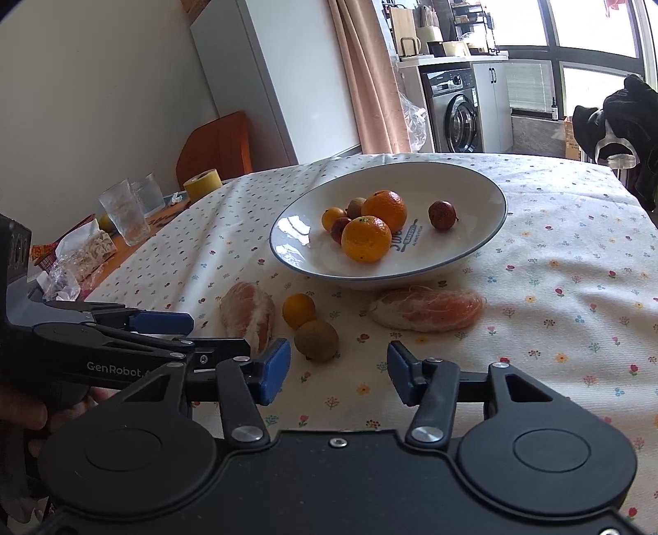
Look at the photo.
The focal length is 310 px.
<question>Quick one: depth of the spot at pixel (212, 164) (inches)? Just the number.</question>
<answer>46.0</answer>
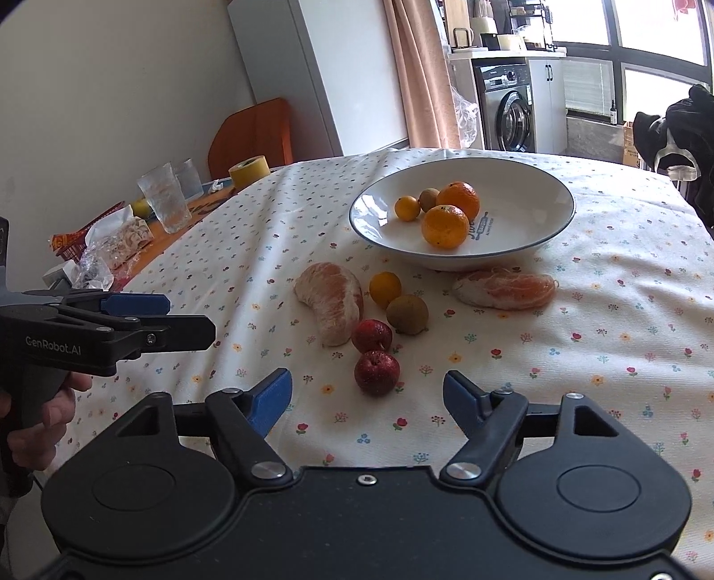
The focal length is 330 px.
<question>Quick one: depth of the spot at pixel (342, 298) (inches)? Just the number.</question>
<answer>9.5</answer>
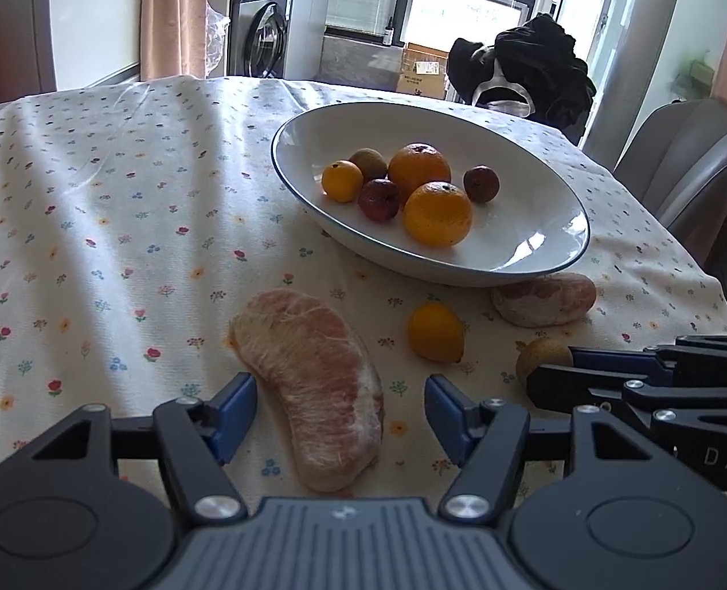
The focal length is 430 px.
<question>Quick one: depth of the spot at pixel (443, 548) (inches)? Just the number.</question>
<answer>2.0</answer>
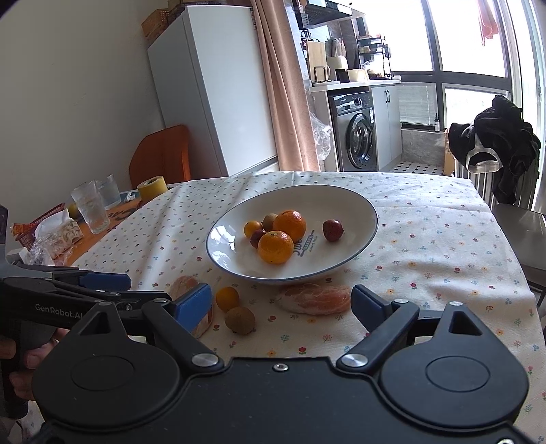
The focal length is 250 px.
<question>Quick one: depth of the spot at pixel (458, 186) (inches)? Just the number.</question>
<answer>14.8</answer>
